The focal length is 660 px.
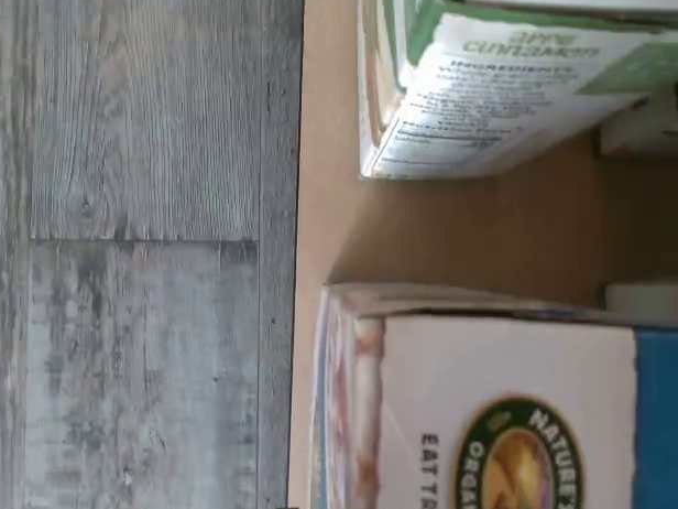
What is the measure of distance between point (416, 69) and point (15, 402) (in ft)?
1.116

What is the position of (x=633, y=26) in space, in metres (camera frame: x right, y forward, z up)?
(0.051, 0.115, 0.039)

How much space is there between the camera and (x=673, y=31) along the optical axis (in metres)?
0.117

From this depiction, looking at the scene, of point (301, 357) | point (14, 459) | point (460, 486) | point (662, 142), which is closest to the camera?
point (460, 486)

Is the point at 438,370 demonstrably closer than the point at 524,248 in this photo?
Yes

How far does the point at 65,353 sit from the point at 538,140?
0.297m

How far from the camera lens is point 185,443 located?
386 millimetres

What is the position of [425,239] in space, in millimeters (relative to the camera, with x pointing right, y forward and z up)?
(41, 310, 7)

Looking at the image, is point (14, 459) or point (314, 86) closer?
point (314, 86)

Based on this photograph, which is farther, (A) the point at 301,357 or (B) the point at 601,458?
(A) the point at 301,357

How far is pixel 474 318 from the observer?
4.29 inches

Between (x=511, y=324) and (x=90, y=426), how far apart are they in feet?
1.109

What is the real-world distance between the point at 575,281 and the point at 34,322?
0.978ft

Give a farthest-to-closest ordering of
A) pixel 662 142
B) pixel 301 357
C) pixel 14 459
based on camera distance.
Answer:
pixel 14 459, pixel 301 357, pixel 662 142

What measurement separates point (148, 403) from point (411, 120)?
10.60 inches

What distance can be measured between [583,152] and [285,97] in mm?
174

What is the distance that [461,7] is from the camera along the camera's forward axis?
0.111m

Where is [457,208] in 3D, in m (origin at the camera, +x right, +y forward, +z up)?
(0.056, 0.311, 0.021)

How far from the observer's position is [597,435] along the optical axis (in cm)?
10.7

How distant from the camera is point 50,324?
389 millimetres

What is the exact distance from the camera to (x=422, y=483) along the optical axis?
10.5cm

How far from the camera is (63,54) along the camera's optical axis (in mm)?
396

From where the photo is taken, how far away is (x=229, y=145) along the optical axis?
1.290ft
